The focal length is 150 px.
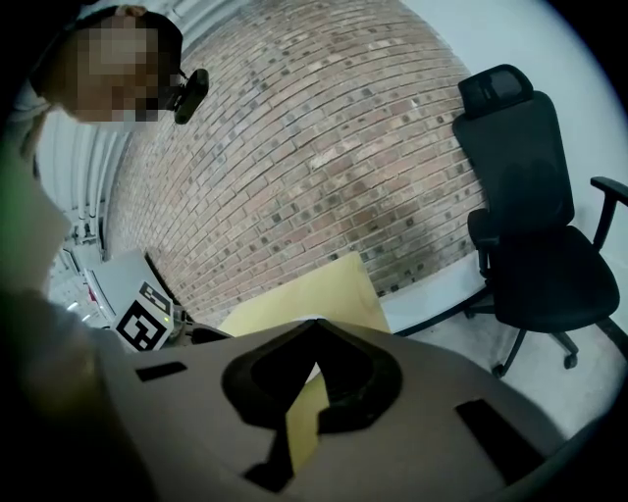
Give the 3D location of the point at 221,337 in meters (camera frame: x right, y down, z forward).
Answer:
(-0.173, 0.170, 0.219)

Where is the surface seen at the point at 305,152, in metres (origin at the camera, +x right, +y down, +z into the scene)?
(-0.042, -0.392, 0.562)

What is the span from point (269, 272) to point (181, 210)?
0.708 metres

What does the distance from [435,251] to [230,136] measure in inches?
45.46

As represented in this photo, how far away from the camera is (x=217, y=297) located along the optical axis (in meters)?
0.928

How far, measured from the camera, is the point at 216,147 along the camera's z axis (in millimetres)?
589

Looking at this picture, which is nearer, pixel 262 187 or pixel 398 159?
pixel 398 159

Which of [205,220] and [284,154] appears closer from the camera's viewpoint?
[284,154]

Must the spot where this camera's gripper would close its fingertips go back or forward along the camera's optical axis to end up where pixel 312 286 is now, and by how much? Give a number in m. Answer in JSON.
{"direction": "forward", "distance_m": 0.315}

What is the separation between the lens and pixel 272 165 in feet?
1.955

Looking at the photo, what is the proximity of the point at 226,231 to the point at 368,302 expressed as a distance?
2.577 ft

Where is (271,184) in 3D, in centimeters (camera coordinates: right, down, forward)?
(-20.0, -27.5, 62.6)

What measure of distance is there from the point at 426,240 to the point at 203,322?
1.793 metres

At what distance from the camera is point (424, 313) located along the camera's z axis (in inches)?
26.72

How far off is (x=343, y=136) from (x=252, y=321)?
756mm

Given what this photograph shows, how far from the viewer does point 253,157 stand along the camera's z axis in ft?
1.941

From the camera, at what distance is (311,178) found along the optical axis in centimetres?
59.7

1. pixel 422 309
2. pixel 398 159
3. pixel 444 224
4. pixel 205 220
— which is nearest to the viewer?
pixel 398 159

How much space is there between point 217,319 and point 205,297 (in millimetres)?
223

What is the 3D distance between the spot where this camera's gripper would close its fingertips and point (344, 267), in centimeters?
33.2

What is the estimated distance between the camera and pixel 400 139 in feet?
1.595

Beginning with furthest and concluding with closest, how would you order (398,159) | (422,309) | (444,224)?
(422,309), (444,224), (398,159)

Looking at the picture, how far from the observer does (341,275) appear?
1.288ft

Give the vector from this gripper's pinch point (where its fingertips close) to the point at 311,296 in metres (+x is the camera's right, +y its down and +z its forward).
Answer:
(-0.004, 0.081, 0.268)

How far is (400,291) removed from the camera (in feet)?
2.300

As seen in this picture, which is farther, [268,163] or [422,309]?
[422,309]

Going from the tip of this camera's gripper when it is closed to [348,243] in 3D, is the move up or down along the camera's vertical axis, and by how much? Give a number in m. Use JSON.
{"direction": "up", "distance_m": 0.062}
